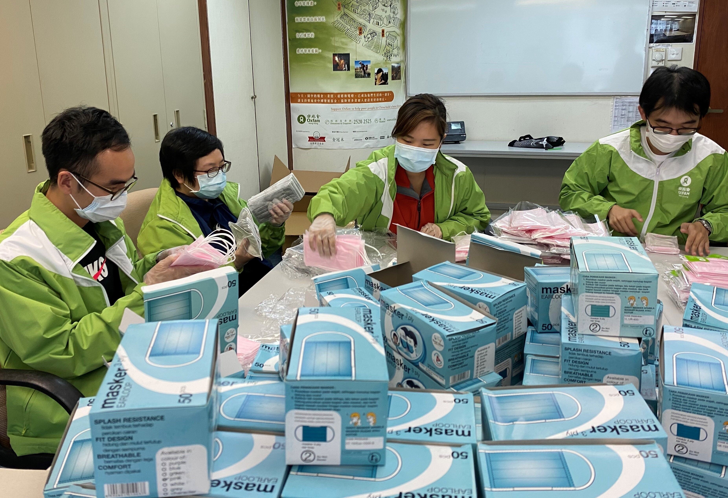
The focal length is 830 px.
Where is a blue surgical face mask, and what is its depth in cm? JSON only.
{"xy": [414, 157], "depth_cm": 246.5}
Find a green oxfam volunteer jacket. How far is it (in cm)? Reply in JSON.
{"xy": [381, 192], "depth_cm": 251.4}
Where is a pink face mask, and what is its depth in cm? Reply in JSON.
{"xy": [342, 256], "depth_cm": 215.4}
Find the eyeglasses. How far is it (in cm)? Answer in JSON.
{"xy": [111, 192], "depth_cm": 186.0}
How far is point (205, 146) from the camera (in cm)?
234.9
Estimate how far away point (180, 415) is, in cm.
117.6
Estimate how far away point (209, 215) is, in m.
2.426
